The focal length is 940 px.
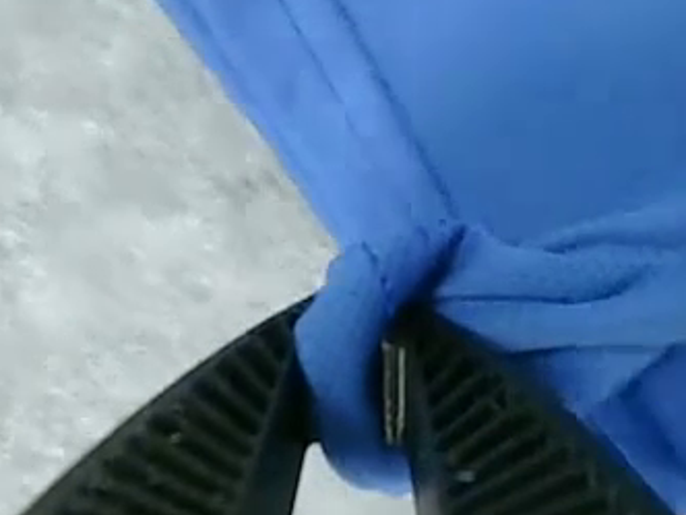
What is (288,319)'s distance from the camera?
4.93 inches

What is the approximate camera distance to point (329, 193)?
0.450 ft

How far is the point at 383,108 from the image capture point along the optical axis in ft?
0.43

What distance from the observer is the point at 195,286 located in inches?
6.38

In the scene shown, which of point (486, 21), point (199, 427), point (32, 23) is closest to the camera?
point (199, 427)

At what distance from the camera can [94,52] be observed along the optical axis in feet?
0.49

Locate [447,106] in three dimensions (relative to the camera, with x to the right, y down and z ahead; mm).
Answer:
(14, -21, 128)

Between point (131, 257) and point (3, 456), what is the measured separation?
0.161 feet

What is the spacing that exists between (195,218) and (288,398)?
0.174ft

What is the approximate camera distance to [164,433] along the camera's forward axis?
10.3cm

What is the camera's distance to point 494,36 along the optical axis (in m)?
0.12

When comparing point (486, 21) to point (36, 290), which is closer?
point (486, 21)

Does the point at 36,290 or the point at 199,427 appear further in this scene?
the point at 36,290

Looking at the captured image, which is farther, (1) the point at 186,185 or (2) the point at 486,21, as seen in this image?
(1) the point at 186,185

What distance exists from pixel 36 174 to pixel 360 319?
2.79 inches

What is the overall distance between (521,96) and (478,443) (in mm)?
49

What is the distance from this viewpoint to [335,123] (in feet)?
0.44

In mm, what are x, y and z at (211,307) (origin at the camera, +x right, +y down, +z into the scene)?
(-22, 8, 163)

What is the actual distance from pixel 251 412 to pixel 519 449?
0.097 ft

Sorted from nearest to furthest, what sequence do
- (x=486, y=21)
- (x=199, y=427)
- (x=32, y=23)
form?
(x=199, y=427), (x=486, y=21), (x=32, y=23)

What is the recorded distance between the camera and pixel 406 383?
116 millimetres

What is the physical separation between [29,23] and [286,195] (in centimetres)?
5.0

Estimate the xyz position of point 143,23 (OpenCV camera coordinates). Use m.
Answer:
(-0.032, -0.037, 0.147)
